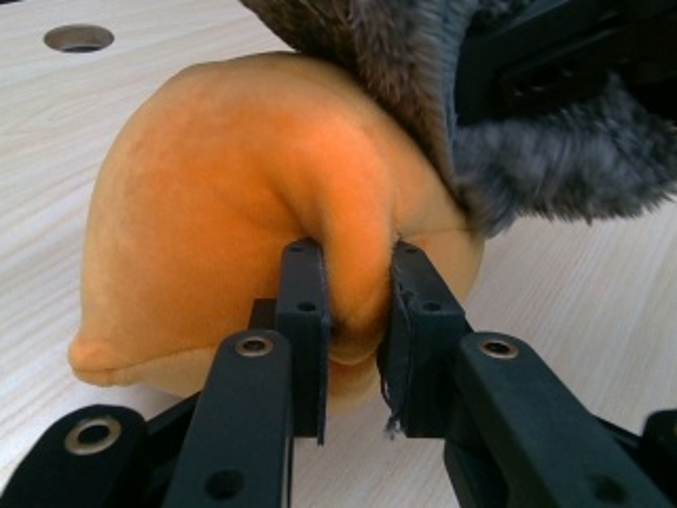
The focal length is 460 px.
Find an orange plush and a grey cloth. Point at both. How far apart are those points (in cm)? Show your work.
Orange plush: at (263, 159), depth ≈ 9.7 cm
Grey cloth: at (587, 161), depth ≈ 11.2 cm
Difference in the image plane ≈ 7.8 cm
Depth difference = 11.2 - 9.7 = 1.5 cm
Distance = √(difference in the image plane² + depth difference²) = √(7.8² + 1.5²) = 7.9 cm
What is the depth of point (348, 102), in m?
0.112
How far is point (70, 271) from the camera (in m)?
0.207
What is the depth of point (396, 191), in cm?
9.6
